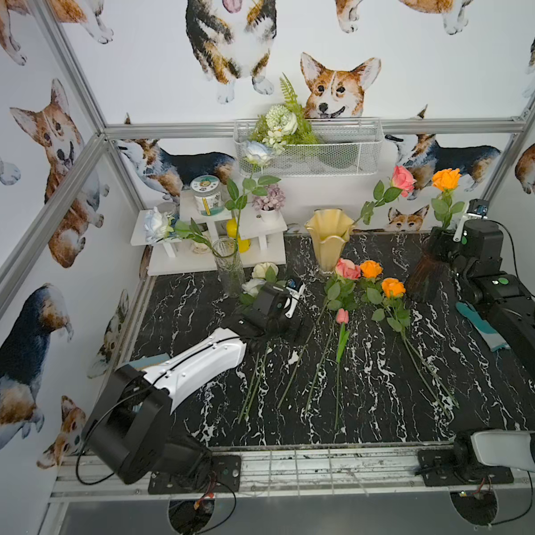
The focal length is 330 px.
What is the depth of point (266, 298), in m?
0.664
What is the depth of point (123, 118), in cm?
92.4
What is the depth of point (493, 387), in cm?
87.6
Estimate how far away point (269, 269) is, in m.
1.062
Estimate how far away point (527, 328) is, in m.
0.502
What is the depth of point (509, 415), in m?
0.830
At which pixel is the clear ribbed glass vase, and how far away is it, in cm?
(229, 265), 96.9 cm
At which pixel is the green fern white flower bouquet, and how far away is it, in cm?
(285, 124), 79.0 cm
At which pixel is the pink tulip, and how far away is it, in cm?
(343, 315), 98.8 cm
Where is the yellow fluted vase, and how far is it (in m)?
(329, 230), 1.032 m
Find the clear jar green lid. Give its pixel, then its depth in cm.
(209, 199), 93.1 cm
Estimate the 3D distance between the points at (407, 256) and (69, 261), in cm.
101.3
